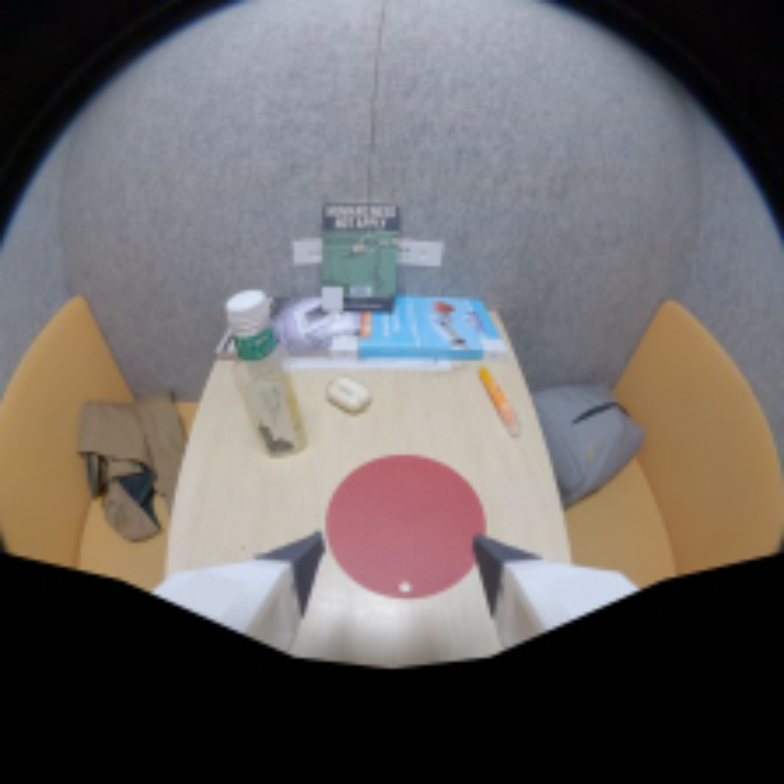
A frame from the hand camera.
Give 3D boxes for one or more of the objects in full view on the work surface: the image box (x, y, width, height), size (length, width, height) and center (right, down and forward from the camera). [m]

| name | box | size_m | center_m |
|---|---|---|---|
| orange marker | [480, 368, 42, 70] | [0.119, 0.021, 0.017] | [0.158, 0.015, 0.435] |

